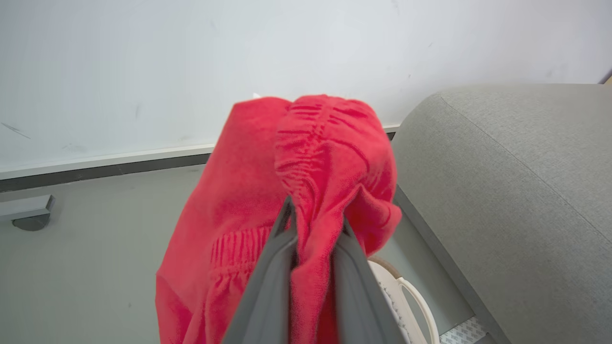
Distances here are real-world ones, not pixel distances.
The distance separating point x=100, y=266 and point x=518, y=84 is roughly 1012 millimetres.
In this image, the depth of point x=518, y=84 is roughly 514 millimetres.
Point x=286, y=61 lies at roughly 579 millimetres from the camera.
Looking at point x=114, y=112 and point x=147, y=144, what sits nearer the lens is point x=114, y=112.
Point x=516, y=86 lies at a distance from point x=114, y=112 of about 922 millimetres.
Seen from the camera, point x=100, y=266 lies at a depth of 484 millimetres.
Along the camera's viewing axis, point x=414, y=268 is 562 millimetres out.
